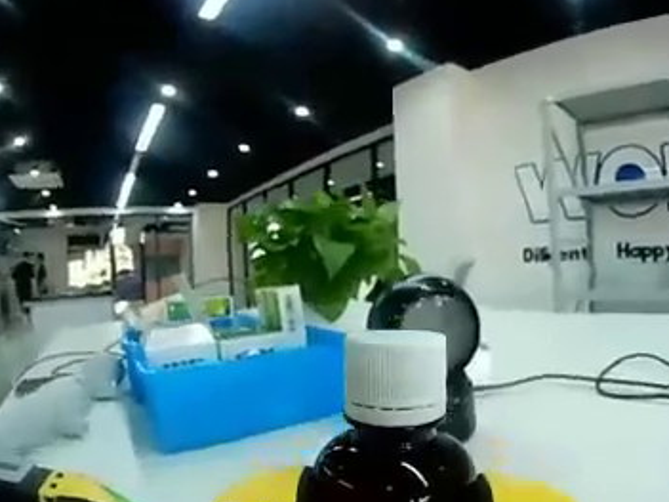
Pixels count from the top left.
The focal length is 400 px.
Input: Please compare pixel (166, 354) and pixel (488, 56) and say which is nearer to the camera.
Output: pixel (166, 354)
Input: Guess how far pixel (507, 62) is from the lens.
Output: 274 cm
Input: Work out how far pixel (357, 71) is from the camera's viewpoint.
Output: 346 cm
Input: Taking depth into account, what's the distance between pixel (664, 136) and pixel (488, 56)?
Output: 165 cm
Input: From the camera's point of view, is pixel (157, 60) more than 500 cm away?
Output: no
